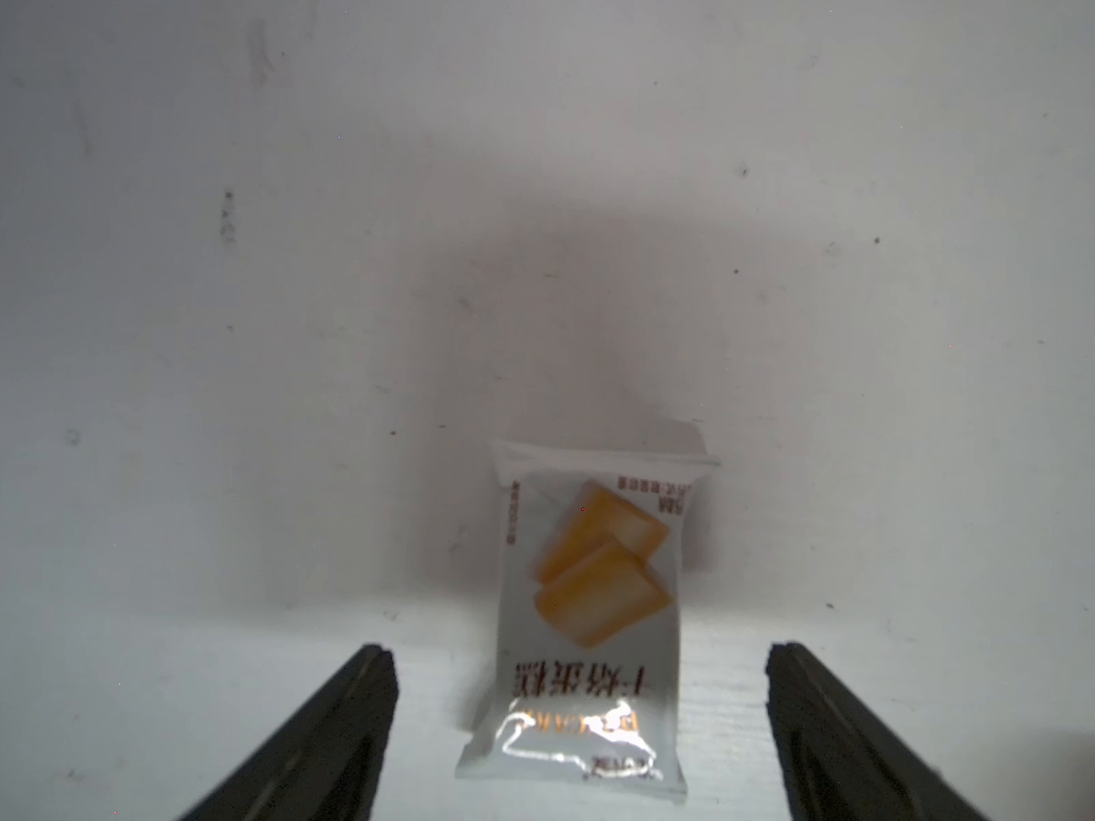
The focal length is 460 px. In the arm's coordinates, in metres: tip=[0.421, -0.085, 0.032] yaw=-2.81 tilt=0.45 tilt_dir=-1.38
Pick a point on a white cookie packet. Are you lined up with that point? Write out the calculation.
White cookie packet: pixel (579, 720)
Where the gripper would land: (583, 648)
Error right in the image ~ -0.001 m
Error up in the image ~ -0.015 m
Image right, in the arm's axes = (cos(yaw), sin(yaw)) = (cos(-2.81), sin(-2.81)) = (-0.946, -0.326)
Image up, in the arm's axes = (-sin(yaw), cos(yaw)) = (0.326, -0.946)
Move = error right * image right + error up * image up = -0.001 * (-0.946, -0.326) + (-0.015) * (0.326, -0.946) = (-0.004, 0.015) m
Goal = tip + move = (0.421, -0.085) + (-0.004, 0.015) = (0.417, -0.070) m
Length of the move = sqrt((-0.004)**2 + 0.015**2) = 0.016 m
Lined up (within 0.02 m)? 0.016 < 0.02, so yes
